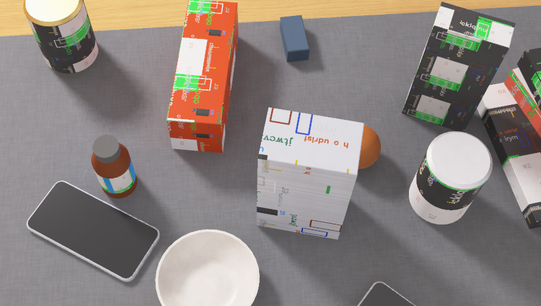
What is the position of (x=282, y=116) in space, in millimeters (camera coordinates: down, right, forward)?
(-37, 12, 714)

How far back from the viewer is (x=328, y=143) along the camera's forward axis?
0.700 meters

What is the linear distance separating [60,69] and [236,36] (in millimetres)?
243

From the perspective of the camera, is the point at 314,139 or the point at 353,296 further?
the point at 353,296

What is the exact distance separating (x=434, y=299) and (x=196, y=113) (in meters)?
0.358

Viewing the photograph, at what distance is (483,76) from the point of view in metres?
0.806

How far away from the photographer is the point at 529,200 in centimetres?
84.2

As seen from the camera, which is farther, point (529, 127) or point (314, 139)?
point (529, 127)

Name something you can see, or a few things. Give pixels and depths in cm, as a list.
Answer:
- box (457, 65): 80.6 cm
- bottle (113, 167): 79.5 cm
- bowl (207, 271): 81.1 cm
- block (294, 38): 95.1 cm

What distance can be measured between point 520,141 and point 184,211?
0.438m

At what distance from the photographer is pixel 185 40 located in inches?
34.87

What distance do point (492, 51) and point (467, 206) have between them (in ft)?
0.606

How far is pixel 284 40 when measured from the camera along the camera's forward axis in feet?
3.149

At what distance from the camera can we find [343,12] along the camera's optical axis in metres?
1.965

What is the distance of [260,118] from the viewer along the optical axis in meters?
0.918

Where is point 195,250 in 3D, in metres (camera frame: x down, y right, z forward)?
(0.115, -0.089, 0.814)

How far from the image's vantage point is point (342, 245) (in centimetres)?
83.5

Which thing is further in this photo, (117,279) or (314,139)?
(117,279)
